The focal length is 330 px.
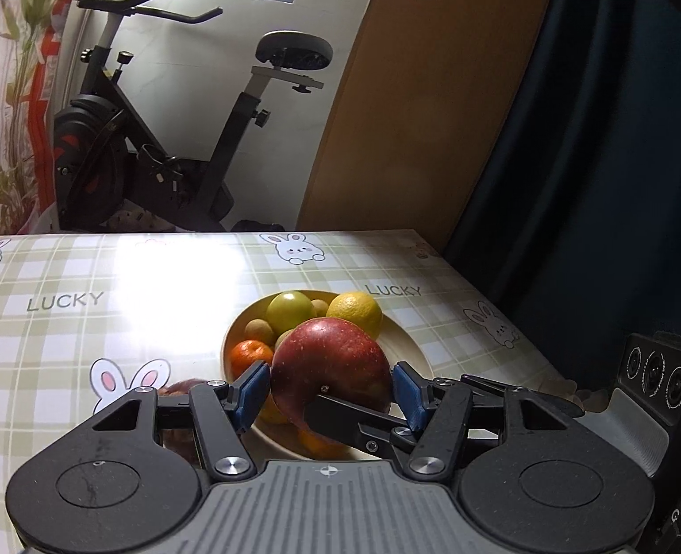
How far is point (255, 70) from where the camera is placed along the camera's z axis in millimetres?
752

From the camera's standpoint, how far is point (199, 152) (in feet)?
3.812

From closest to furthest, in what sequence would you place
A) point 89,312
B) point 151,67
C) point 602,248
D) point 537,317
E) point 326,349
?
point 326,349 → point 89,312 → point 602,248 → point 537,317 → point 151,67

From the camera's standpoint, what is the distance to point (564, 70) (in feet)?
1.345

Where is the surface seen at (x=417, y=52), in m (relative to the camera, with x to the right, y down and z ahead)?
(0.138, -0.397, 0.475)

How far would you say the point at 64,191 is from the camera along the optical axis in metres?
0.864

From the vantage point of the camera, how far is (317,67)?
0.768m

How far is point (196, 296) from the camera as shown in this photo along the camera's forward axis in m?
0.330

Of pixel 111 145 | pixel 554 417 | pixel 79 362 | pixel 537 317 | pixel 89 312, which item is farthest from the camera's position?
pixel 111 145

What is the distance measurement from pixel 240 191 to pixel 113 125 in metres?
0.600

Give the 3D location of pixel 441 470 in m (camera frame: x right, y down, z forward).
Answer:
(0.022, 0.040, 0.059)

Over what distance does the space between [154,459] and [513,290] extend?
2.011ft

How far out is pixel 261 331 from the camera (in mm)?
280

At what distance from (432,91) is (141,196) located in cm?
95.8

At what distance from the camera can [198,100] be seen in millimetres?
1050

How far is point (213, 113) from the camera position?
108.8cm

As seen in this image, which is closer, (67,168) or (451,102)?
(451,102)

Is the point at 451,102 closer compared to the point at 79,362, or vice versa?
the point at 79,362

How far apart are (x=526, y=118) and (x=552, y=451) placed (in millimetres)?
639

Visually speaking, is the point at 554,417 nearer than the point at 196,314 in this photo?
Yes

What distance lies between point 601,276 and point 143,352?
0.582 metres

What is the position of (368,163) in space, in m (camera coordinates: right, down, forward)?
(0.053, -0.214, 0.600)

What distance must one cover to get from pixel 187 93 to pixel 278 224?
68.4cm
